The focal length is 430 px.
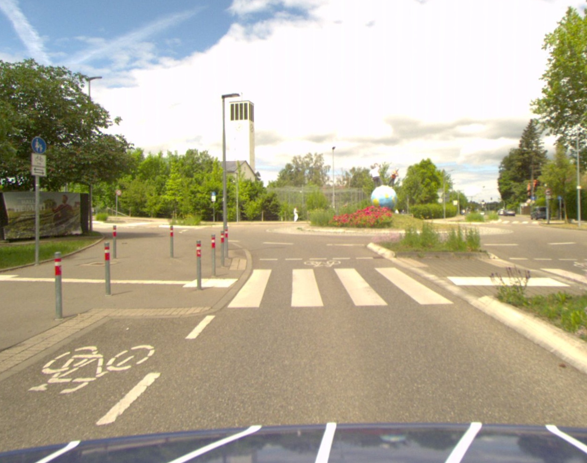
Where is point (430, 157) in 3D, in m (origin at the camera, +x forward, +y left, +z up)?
(61.80, -20.78, 11.02)

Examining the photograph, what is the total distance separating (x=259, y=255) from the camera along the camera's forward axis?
1460 cm

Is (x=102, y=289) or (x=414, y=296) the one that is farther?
(x=102, y=289)

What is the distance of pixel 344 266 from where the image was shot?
460 inches

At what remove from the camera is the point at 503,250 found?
49.2ft

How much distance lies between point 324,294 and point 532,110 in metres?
48.0

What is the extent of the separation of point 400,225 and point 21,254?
64.7 ft

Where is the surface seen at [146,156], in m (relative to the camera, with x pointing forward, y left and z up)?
(56.41, 18.29, 9.69)

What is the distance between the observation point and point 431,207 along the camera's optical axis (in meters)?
57.1

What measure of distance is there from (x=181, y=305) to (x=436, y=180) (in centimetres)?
6556

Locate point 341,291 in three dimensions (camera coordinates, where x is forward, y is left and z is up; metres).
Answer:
(8.40, -1.01, -1.16)

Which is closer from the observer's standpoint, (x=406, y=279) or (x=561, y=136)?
(x=406, y=279)

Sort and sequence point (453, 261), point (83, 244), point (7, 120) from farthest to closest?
point (83, 244), point (7, 120), point (453, 261)

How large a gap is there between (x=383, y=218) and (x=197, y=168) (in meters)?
39.7

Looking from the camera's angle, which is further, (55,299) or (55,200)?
(55,200)

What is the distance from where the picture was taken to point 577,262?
39.2ft

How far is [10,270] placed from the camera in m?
11.6

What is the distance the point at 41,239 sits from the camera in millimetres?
19064

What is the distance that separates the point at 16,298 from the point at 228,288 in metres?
3.77

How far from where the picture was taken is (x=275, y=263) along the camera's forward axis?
12.8 metres

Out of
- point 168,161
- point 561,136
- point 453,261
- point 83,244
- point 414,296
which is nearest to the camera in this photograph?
point 414,296

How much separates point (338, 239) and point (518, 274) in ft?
37.4

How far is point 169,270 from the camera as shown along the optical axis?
1139 centimetres
